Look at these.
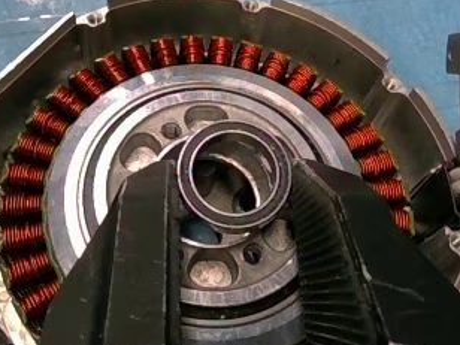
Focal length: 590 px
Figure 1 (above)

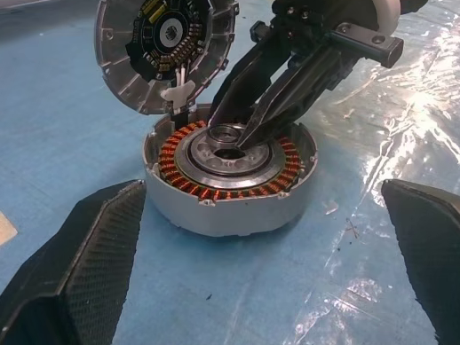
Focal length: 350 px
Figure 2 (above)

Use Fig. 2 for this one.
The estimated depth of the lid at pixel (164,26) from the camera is 178 millimetres.
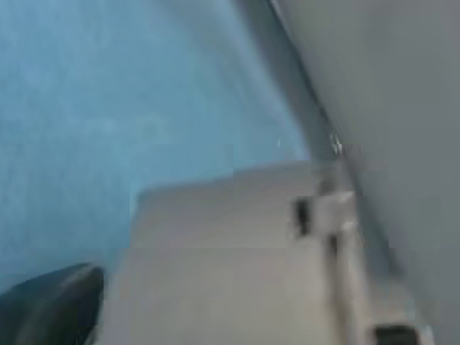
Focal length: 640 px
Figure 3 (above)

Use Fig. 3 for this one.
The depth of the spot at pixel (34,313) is 80 millimetres.
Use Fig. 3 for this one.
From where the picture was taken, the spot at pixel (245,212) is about 85 millimetres away.
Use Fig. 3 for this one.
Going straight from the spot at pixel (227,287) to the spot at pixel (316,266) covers 11 millimetres.
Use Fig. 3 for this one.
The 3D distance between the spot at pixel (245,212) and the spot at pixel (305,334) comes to 21 millimetres.
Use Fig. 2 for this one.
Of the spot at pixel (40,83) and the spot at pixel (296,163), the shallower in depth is the spot at pixel (296,163).
